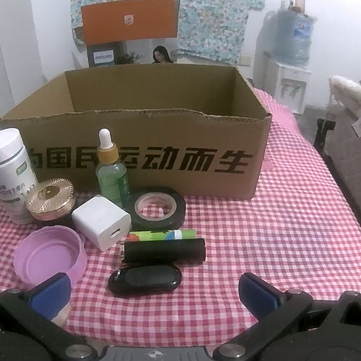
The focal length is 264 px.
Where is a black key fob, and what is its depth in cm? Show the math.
Location: (145, 281)
Opposite edges: (107, 284), (182, 276)
Span in pixels = sqrt((182 - 107)^2 + (284 - 276)^2) = 75 px
Actual span ≈ 6.3 cm
Distance = focal length * actual span / span in pixels = 264 * 6.3 / 75 = 22.2 cm
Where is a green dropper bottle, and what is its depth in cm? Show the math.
Location: (112, 173)
Opposite edges: (95, 170), (125, 166)
Span in pixels = sqrt((125 - 95)^2 + (170 - 166)^2) = 30 px
Actual span ≈ 3.0 cm
Distance = focal length * actual span / span in pixels = 264 * 3.0 / 30 = 26.4 cm
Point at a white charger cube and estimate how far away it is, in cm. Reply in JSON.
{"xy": [101, 224], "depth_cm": 24.1}
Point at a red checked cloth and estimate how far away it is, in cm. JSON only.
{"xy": [281, 240], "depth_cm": 25.0}
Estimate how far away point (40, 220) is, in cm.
24.6
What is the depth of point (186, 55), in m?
1.55
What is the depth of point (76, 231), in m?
0.26
